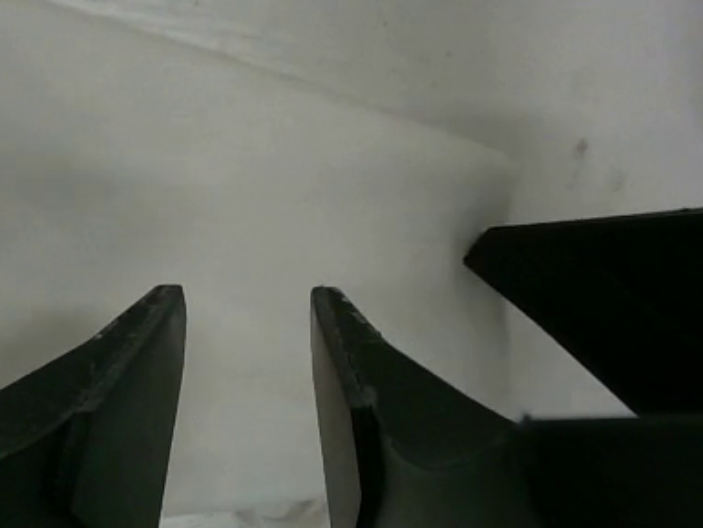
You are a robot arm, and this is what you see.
Between the spot at (278,331) and the spot at (493,428), the one lying at greater depth is the spot at (278,331).
Depth-wise, of the spot at (134,216) and the spot at (274,371), the nearer is the spot at (134,216).
The vector from the spot at (134,216) to the spot at (577,187) has a length of 19.9 cm.
In this photo, of the spot at (187,176) and the spot at (577,187), the more distant one is the spot at (577,187).
From the viewpoint of this photo, the spot at (369,329) is 11.8 cm away.
The distance of the spot at (274,371) from the spot at (278,331) is about 1.2 cm.
